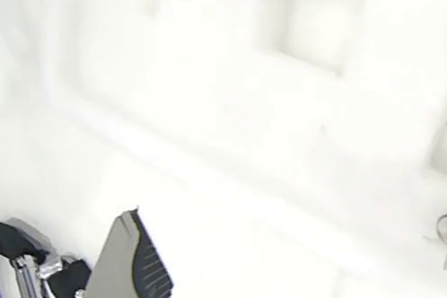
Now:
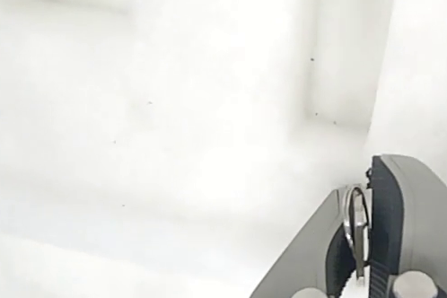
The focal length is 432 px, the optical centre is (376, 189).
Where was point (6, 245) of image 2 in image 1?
[164, 217]
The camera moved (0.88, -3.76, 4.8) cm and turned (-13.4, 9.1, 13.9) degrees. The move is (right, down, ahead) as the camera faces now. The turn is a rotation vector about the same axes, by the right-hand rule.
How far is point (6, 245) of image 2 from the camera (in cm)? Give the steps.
Same point in image 1: (164, 217)
Lens distortion: too large to triangulate
Depth by eye ≈ 23.0 cm
